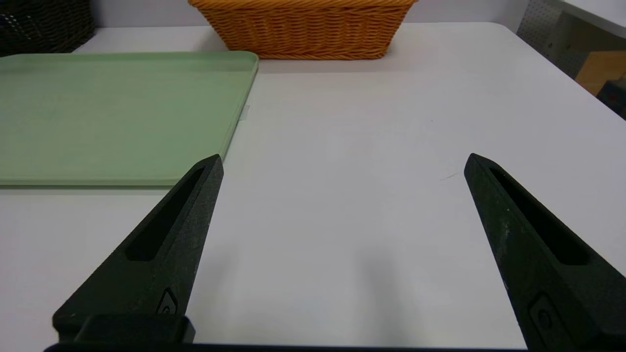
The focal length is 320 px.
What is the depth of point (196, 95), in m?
0.379
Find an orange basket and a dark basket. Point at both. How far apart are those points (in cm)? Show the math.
Orange basket: at (301, 30), depth ≈ 41.0 cm
Dark basket: at (46, 26), depth ≈ 45.0 cm
Gap in the image plane ≈ 36.7 cm
Depth gap = 45.0 - 41.0 = 4.0 cm
Straight-line distance = √(gap in the image plane² + depth gap²) = √(36.7² + 4.0²) = 36.9 cm
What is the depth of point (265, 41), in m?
0.430
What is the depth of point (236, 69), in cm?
42.8
